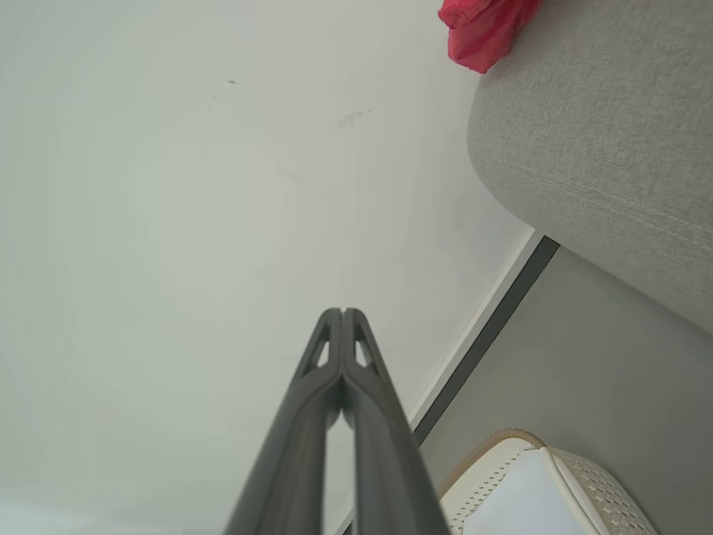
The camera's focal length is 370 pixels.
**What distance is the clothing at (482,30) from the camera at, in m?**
~0.31 metres

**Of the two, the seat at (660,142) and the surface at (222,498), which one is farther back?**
the surface at (222,498)

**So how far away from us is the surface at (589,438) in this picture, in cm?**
~50 centimetres

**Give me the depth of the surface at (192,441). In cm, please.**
~72 centimetres

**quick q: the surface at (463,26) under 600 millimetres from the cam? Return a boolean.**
true

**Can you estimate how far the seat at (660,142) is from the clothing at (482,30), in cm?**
~18 centimetres

